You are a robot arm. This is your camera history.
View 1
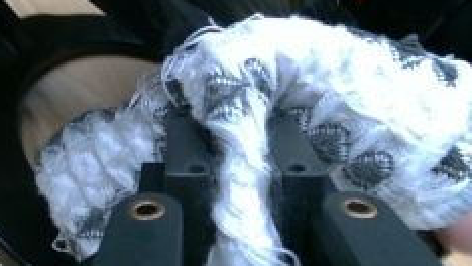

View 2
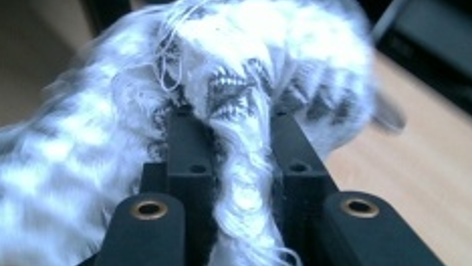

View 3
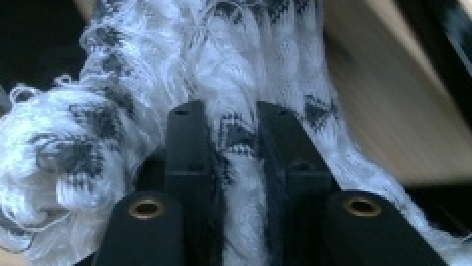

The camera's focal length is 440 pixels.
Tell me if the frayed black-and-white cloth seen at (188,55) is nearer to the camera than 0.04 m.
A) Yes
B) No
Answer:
B)
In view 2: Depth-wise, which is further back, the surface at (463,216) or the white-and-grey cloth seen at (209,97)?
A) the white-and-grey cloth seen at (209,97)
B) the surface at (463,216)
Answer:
B)
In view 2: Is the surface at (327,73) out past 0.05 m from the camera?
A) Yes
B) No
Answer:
A)
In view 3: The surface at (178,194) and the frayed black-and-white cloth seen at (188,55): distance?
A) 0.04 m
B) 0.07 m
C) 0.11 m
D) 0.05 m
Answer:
A)
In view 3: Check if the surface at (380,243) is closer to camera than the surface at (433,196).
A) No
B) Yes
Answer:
B)
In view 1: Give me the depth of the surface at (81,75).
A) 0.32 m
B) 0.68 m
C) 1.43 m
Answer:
A)
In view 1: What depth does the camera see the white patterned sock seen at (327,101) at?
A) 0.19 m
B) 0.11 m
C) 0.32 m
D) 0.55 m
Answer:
B)
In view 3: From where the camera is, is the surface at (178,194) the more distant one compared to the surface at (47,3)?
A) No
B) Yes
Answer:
A)
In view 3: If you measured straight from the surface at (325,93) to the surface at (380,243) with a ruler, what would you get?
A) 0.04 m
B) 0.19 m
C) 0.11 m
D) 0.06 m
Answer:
D)
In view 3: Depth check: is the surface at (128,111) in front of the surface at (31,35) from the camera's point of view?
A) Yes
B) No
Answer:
A)
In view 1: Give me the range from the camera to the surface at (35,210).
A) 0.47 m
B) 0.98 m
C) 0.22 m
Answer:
C)
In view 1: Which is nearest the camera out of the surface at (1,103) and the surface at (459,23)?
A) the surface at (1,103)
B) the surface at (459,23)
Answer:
A)
